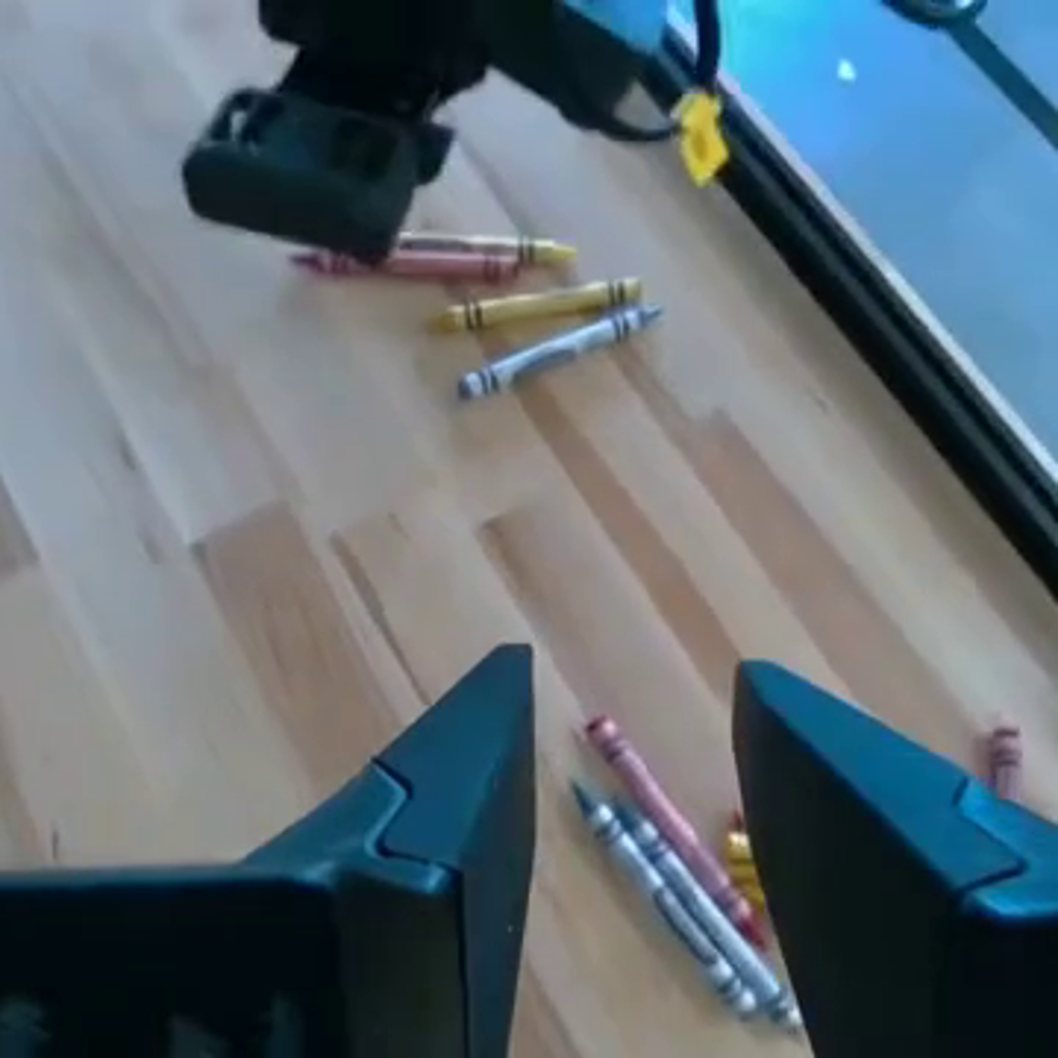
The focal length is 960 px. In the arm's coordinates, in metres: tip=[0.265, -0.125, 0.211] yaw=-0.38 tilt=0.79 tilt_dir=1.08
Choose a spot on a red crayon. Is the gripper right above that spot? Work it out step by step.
Red crayon: pixel (606, 739)
Going straight down, the gripper lands at: (526, 866)
Error right in the picture ≈ 0.025 m
Error up in the picture ≈ 0.041 m
Picture right, in the arm's axes = (cos(yaw), sin(yaw)) = (cos(-0.38), sin(-0.38)) = (0.929, -0.371)
Picture up, in the arm's axes = (-sin(yaw), cos(yaw)) = (0.371, 0.929)
Move = error right · picture right + error up · picture up = 0.025 · (0.929, -0.371) + 0.041 · (0.371, 0.929) = (0.038, 0.029) m
Target = tip + move = (0.265, -0.125) + (0.038, 0.029) = (0.303, -0.096) m
Distance to move = √(0.038² + 0.029²) = 0.048 m
Lined up (within 0.02 m)? 0.048 ≥ 0.02, so no
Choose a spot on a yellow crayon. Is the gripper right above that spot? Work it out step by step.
Yellow crayon: pixel (601, 295)
Going straight down, the gripper lands at: (526, 866)
Error right in the picture ≈ 0.025 m
Error up in the picture ≈ 0.223 m
Picture right, in the arm's axes = (cos(yaw), sin(yaw)) = (cos(-0.38), sin(-0.38)) = (0.929, -0.371)
Picture up, in the arm's axes = (-sin(yaw), cos(yaw)) = (0.371, 0.929)
Move = error right · picture right + error up · picture up = 0.025 · (0.929, -0.371) + 0.223 · (0.371, 0.929) = (0.106, 0.198) m
Target = tip + move = (0.265, -0.125) + (0.106, 0.198) = (0.371, 0.073) m
Distance to move = √(0.106² + 0.198²) = 0.225 m
Lined up (within 0.02 m)? 0.225 ≥ 0.02, so no
